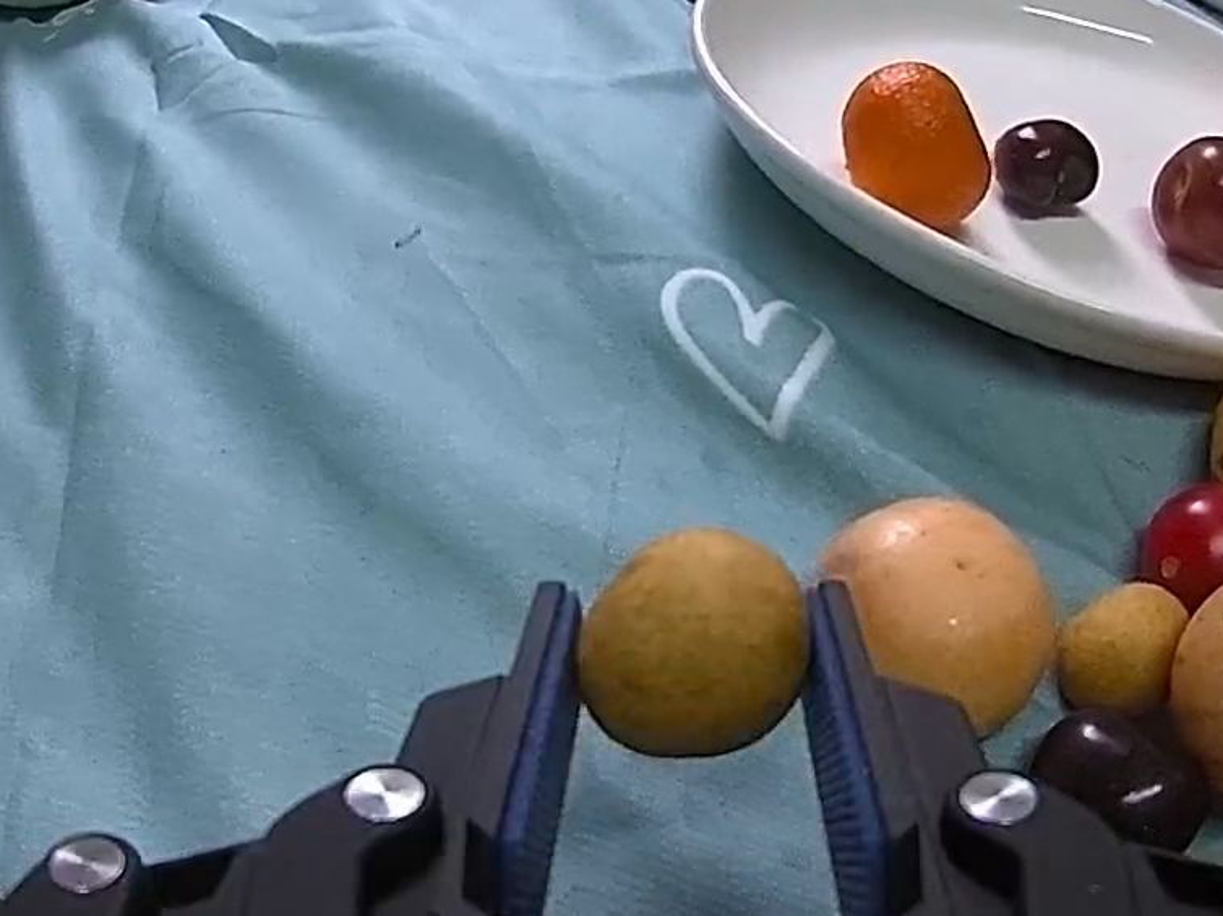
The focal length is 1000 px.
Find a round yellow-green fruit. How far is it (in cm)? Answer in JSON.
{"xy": [696, 641], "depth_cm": 10.6}
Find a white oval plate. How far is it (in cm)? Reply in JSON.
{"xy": [1061, 8], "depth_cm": 38.5}
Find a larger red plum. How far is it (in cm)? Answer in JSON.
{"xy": [1218, 203], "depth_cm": 25.2}
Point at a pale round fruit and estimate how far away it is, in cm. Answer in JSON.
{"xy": [943, 608], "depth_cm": 15.7}
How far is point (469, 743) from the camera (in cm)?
8.7
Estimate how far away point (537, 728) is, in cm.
9.0
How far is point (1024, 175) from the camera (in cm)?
27.3
